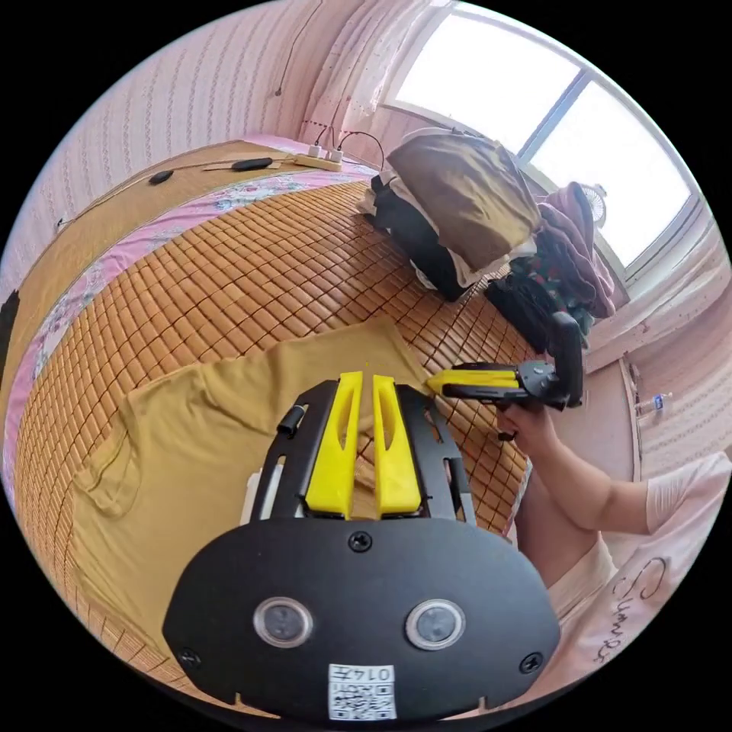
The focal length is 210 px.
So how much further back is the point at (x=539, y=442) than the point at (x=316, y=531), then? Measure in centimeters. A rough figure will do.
by 18 centimeters
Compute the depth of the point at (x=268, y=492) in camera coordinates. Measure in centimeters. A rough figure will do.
Around 6 centimeters.
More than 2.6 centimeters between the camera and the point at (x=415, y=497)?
yes
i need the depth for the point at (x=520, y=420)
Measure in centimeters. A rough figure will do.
About 24 centimeters from the camera.
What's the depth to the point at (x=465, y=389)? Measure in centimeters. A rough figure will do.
I'd estimate 24 centimeters.
